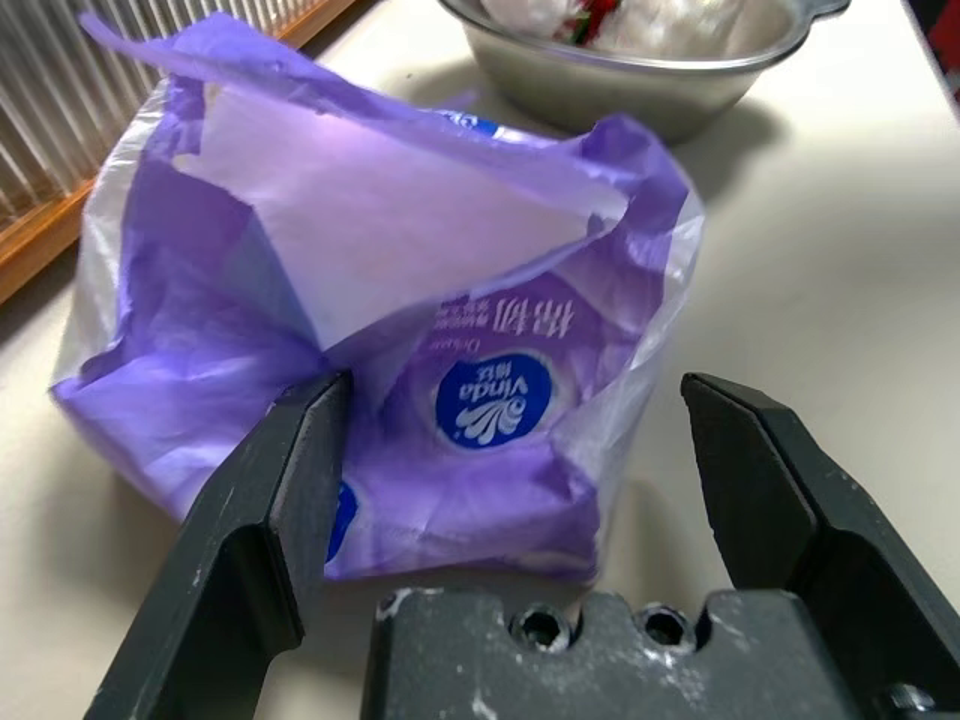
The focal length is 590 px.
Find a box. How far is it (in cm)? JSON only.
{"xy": [404, 345], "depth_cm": 10.7}
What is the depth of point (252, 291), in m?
0.107
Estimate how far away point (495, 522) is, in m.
0.095
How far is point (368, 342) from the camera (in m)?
0.107
